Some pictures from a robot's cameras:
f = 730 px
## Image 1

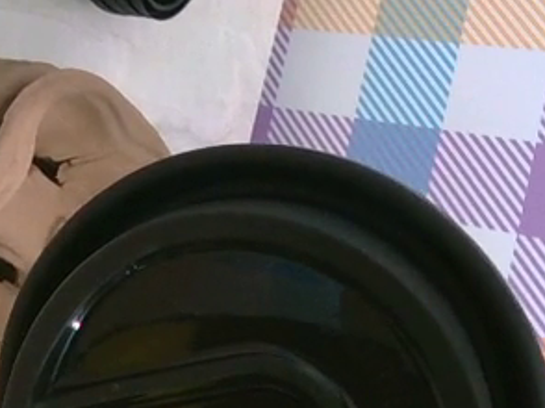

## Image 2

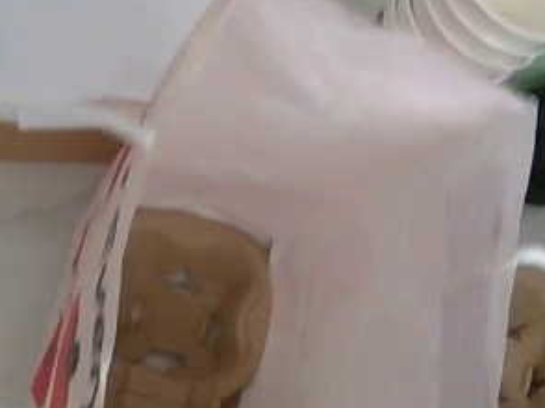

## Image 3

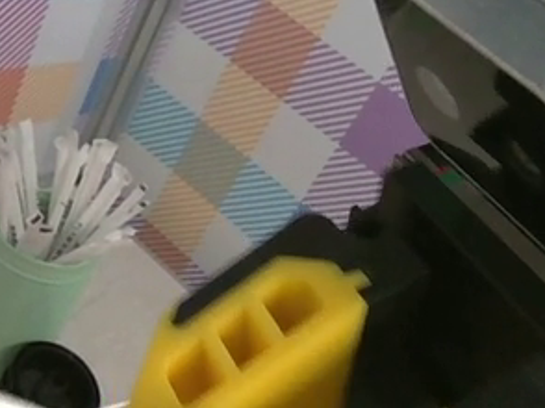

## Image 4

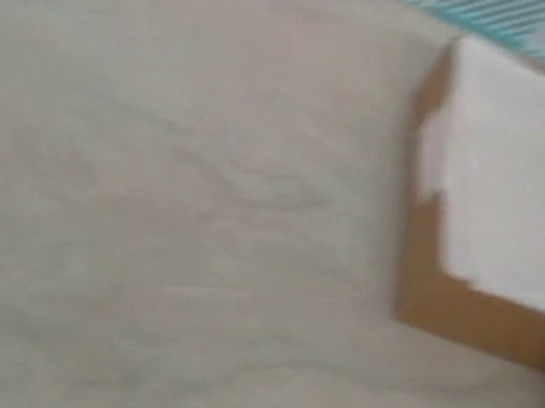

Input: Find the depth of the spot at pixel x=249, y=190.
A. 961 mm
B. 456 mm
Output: B
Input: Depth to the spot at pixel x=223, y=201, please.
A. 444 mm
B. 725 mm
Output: A
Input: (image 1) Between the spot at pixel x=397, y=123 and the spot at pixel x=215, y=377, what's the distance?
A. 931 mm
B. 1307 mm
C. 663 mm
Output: C
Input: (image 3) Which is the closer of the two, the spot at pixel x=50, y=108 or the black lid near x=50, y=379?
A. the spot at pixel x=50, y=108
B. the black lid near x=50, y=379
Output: B
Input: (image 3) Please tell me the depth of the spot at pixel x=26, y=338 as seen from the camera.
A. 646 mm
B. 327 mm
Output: A
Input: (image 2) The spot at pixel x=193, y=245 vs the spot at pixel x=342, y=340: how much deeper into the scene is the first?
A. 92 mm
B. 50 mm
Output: A
